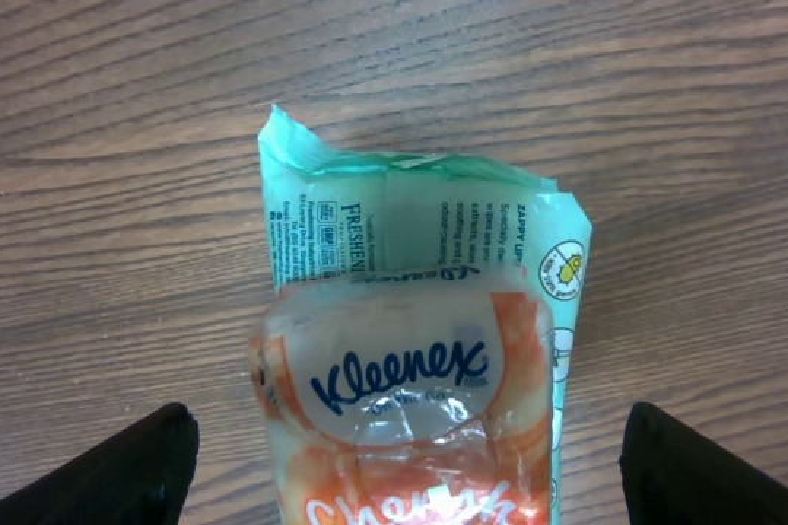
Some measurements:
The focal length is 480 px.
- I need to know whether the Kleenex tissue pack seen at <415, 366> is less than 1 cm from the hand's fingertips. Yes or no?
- No
